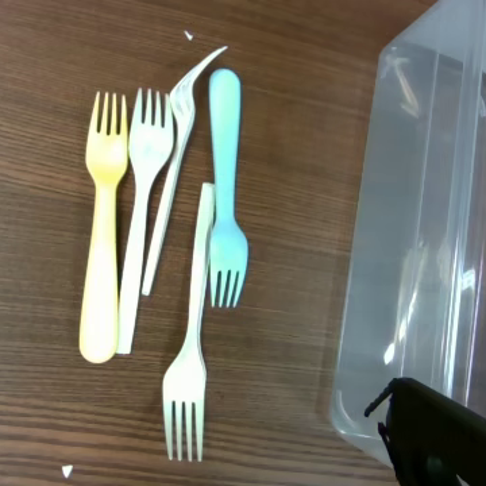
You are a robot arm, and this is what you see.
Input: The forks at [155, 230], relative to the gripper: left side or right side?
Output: left
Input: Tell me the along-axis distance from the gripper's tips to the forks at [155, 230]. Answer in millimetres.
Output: about 177 millimetres
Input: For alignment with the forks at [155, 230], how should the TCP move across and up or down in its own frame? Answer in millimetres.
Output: left by 15 millimetres and down by 40 millimetres
